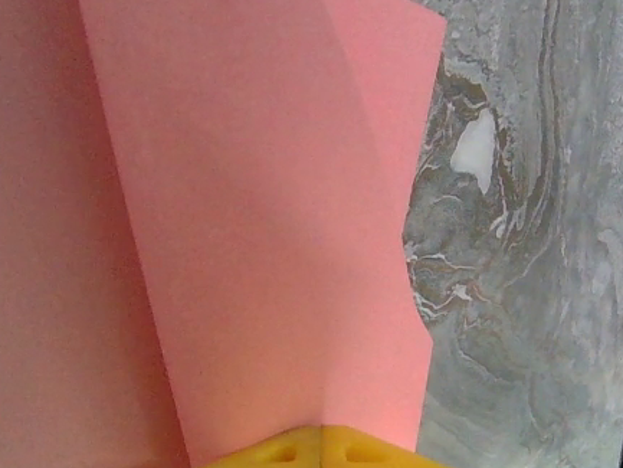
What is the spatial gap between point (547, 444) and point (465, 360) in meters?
0.11

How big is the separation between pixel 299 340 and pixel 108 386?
29 millimetres

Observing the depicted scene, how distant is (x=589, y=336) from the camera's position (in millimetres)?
243

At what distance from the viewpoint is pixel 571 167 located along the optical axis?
7.21 inches

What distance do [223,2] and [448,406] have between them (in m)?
0.13

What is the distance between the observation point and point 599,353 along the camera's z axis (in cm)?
26.1

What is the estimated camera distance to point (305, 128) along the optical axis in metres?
0.08

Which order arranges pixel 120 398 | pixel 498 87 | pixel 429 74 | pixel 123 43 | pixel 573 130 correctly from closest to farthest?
pixel 123 43
pixel 120 398
pixel 429 74
pixel 498 87
pixel 573 130

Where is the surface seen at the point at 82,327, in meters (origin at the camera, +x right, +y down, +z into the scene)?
(-0.031, 0.013, 0.075)

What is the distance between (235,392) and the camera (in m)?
0.08

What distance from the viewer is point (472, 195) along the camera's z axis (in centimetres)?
14.1

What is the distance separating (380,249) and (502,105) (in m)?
0.06

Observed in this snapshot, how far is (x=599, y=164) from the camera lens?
200mm

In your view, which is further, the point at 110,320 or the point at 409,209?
the point at 409,209

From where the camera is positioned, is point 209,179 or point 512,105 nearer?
point 209,179

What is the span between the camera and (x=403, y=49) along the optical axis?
9.9 cm

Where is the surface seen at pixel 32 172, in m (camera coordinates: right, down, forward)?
(-0.033, -0.007, 0.066)

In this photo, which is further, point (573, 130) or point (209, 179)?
point (573, 130)

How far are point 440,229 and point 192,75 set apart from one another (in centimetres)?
8.3

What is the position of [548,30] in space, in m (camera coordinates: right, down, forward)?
(0.062, -0.053, 0.149)

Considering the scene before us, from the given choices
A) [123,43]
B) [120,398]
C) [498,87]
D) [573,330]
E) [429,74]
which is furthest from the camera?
[573,330]

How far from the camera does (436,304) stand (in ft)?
0.46

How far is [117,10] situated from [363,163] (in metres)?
0.04
